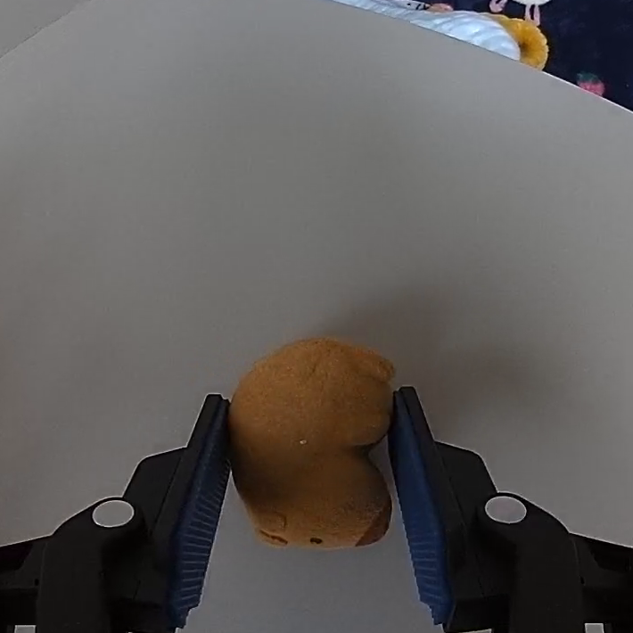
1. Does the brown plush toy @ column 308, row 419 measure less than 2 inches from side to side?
Yes.
